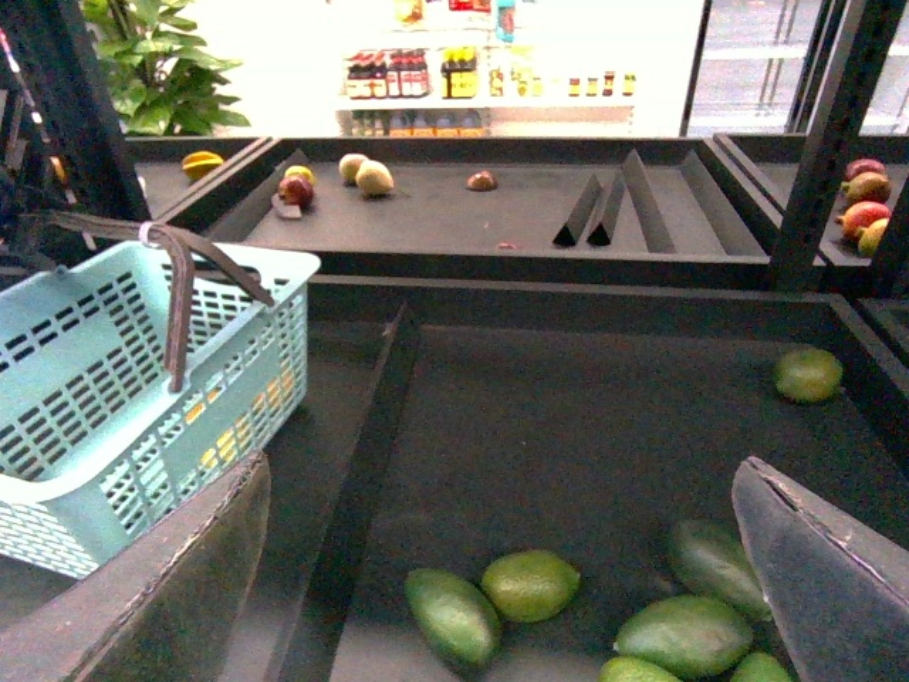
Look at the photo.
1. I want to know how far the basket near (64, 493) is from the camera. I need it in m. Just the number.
0.377
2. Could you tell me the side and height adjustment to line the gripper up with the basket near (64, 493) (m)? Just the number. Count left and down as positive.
(0.271, 0.204)
